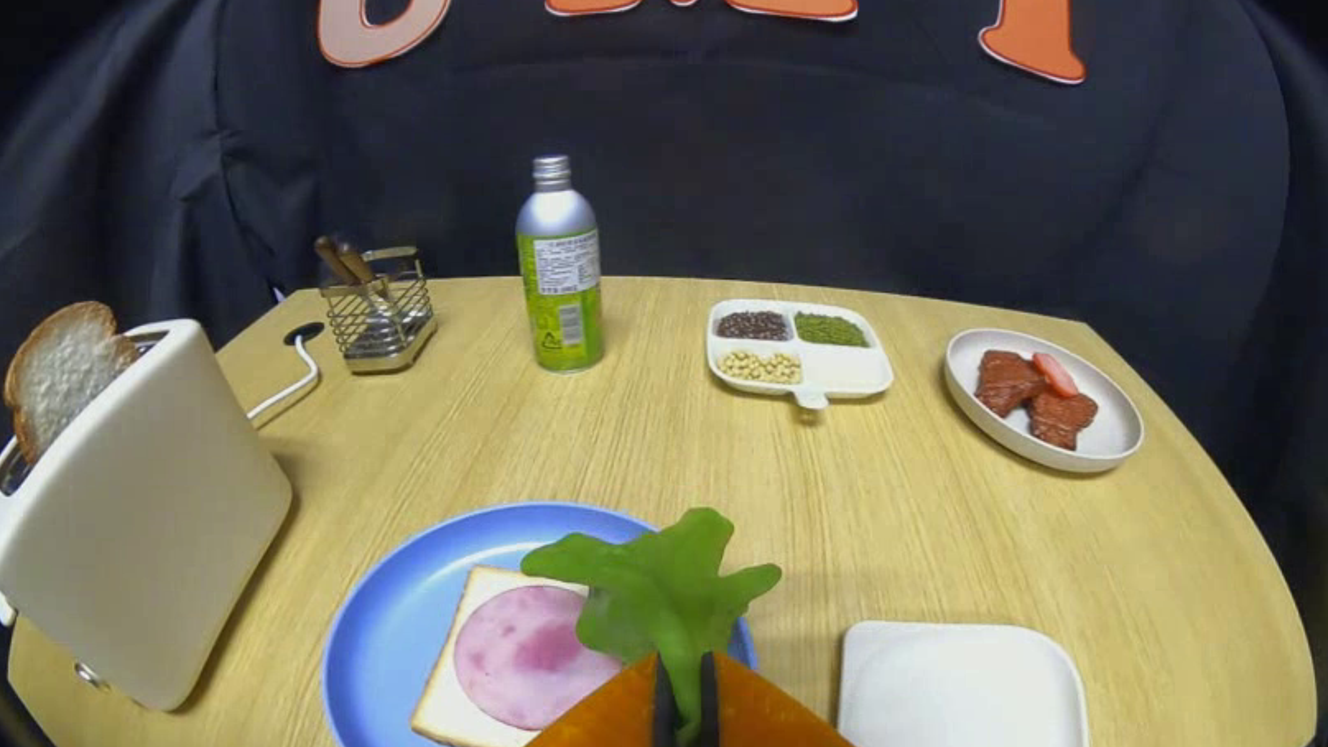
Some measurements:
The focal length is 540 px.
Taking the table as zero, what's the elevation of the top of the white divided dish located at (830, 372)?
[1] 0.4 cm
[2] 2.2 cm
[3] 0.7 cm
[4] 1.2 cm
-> [2]
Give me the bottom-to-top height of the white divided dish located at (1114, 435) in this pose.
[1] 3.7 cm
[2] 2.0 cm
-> [1]
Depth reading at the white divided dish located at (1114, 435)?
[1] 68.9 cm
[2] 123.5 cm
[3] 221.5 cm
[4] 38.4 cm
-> [4]
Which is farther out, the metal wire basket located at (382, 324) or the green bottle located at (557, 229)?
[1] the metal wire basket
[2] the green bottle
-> [1]
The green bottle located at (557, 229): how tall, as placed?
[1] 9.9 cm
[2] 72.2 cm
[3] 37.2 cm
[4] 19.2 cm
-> [4]
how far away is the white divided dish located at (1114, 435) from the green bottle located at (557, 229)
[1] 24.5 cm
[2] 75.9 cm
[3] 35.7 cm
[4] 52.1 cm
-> [4]
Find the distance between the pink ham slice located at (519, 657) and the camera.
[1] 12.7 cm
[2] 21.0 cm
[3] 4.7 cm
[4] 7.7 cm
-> [2]
